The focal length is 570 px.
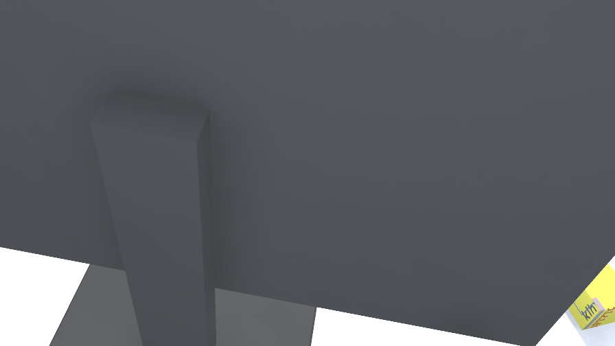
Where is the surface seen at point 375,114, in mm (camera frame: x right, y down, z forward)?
(34, -30, 289)

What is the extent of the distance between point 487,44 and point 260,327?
349mm

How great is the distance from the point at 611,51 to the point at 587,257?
0.488 feet

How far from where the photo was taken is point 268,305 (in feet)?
1.736

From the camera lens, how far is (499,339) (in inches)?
16.85

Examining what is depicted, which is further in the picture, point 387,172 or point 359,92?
point 387,172

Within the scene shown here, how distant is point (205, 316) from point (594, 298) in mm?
366

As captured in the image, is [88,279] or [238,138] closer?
[238,138]

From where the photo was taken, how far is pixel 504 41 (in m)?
0.249

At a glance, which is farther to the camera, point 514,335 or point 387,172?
point 514,335

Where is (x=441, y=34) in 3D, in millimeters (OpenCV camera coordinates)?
(59, -61, 251)

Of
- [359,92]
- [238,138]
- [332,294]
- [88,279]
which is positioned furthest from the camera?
[88,279]

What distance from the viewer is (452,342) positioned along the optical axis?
534mm

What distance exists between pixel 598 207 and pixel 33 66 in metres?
0.314

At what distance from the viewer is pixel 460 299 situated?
39.8 centimetres

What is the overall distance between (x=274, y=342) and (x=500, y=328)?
196mm

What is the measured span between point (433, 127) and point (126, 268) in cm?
22.6

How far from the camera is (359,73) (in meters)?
0.273

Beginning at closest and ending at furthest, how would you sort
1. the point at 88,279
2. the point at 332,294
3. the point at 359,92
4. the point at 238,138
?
the point at 359,92, the point at 238,138, the point at 332,294, the point at 88,279

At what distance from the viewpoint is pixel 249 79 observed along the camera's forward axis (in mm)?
285

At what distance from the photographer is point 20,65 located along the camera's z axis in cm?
30.2

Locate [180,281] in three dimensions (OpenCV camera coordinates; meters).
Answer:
(-0.086, 0.073, 0.385)

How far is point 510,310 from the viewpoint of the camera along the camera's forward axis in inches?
15.68
